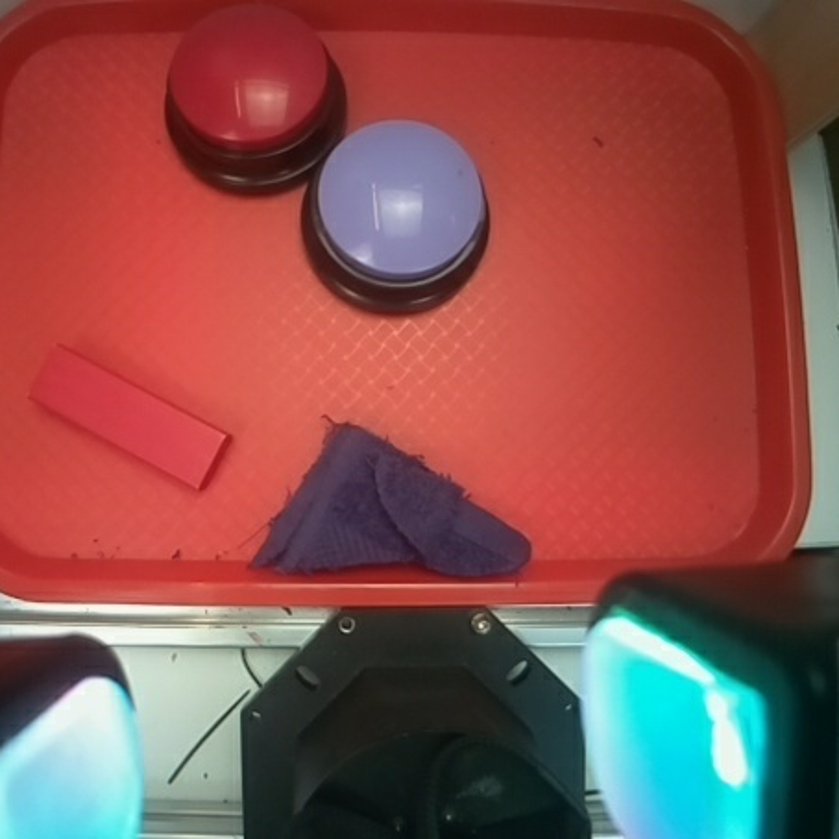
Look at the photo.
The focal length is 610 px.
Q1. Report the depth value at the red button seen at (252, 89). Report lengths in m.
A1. The red button seen at (252, 89) sits about 0.257 meters away.

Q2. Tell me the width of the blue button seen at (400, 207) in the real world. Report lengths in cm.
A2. My estimate is 7.6 centimeters.

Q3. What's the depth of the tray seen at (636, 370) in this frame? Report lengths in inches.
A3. The tray seen at (636, 370) sits about 11.3 inches away.

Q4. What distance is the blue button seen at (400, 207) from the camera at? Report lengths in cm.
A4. Roughly 25.6 centimeters from the viewpoint.

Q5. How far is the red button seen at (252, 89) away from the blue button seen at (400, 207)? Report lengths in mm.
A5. roughly 83 millimeters

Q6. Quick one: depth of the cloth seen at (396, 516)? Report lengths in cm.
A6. It's about 26.4 centimeters away.

